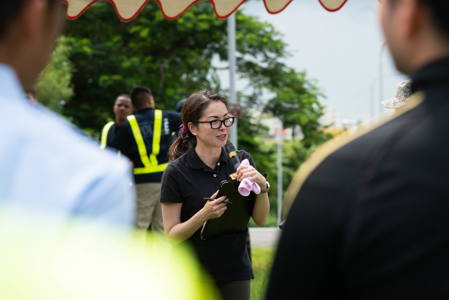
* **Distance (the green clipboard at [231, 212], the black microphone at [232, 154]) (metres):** 0.28
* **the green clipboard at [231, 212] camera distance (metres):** 2.95
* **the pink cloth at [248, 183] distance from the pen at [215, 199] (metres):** 0.14
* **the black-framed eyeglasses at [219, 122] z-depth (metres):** 3.12
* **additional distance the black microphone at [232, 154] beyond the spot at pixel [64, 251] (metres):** 1.65
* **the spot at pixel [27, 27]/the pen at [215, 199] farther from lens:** pen at [215, 199]
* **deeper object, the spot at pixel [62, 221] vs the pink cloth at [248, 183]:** pink cloth at [248, 183]
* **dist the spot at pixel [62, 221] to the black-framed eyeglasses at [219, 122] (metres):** 1.70
